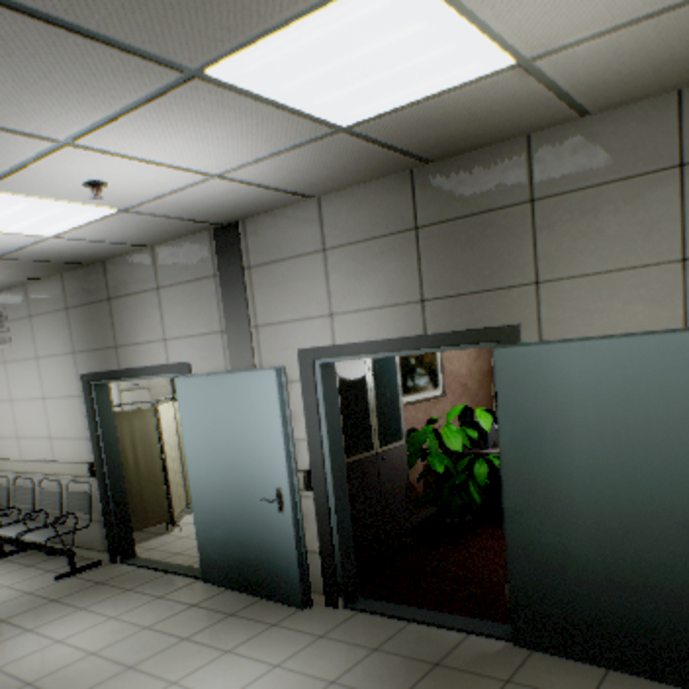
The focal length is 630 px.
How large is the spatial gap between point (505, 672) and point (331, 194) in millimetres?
3562

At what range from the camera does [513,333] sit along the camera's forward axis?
404cm

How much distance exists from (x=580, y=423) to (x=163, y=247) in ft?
13.6

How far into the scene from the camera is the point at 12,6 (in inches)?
87.7

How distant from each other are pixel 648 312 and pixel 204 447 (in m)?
3.87

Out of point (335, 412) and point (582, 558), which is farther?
point (335, 412)

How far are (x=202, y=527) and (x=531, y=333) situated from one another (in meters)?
3.64

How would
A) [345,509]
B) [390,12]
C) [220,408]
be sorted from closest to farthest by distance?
[390,12], [345,509], [220,408]

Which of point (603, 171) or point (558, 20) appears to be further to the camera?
point (603, 171)

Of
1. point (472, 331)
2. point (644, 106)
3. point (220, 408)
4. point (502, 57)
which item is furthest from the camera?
point (220, 408)

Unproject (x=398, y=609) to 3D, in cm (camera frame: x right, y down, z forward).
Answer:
(44, 216, 479)

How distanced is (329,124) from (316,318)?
179cm

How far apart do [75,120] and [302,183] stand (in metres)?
1.70

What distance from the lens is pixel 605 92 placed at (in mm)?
3426

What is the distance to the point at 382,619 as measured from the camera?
185 inches

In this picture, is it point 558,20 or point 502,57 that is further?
point 502,57

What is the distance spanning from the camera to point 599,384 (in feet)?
11.8

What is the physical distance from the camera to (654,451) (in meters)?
3.39

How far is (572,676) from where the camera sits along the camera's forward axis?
3579 millimetres

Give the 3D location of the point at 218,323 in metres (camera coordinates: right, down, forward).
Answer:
(-1.12, -0.14, 5.71)

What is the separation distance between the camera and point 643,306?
360 cm

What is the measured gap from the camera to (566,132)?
3.86 meters

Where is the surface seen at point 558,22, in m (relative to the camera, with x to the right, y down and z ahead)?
(0.84, -1.21, 2.65)
